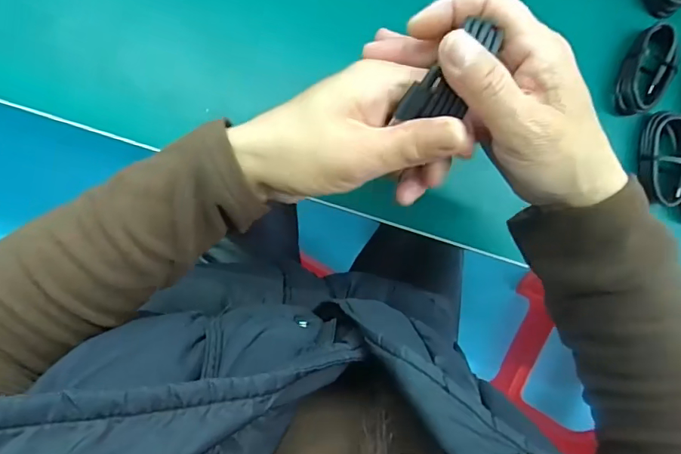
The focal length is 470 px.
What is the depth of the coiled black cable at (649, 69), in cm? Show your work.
Endpoints: (671, 26), (619, 115)
Real span: about 8.4 cm
Span in the image = sqrt((671 - 619)^2 + (115 - 26)^2) = 103 px
Distance = focal length * real span / span in the image = 470 * 8.4 / 103 = 38.3 cm
